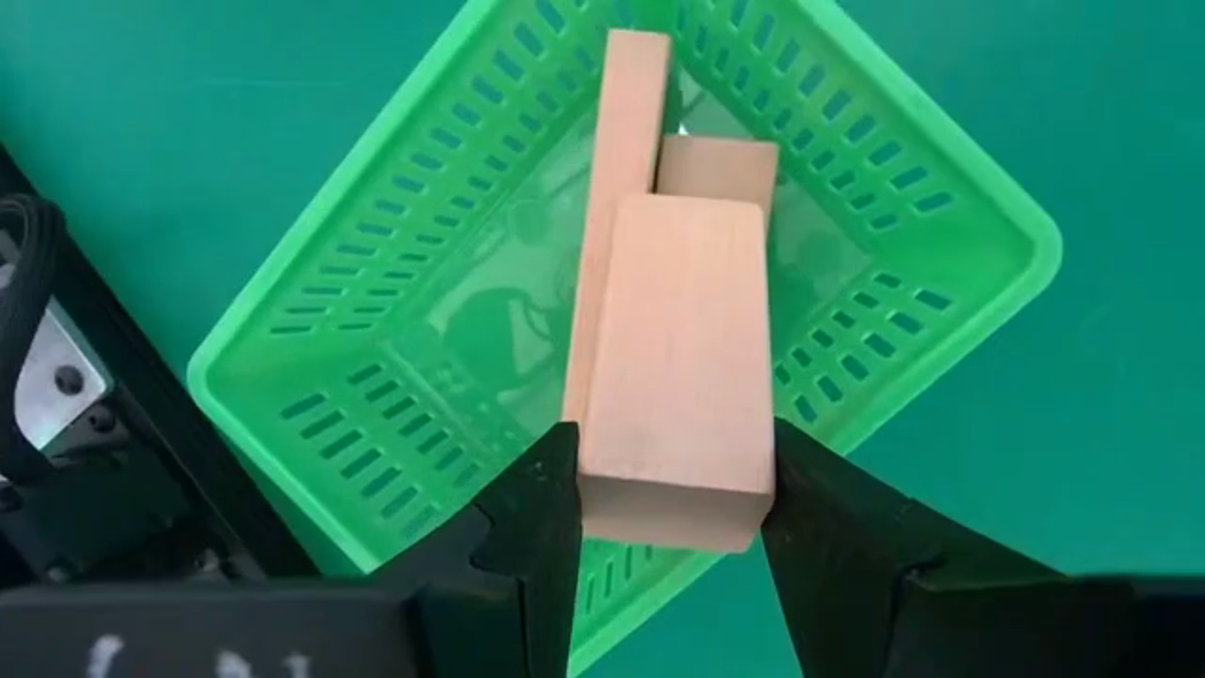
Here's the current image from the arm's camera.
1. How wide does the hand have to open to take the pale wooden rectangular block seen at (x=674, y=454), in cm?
2.9 centimetres
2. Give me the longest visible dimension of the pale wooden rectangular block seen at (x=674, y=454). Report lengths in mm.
67 millimetres
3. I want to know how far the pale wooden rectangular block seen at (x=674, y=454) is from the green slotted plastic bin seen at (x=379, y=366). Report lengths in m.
0.131 metres
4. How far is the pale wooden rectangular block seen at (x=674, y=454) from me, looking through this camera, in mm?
93 millimetres
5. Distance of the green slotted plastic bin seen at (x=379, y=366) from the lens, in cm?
19.4 centimetres
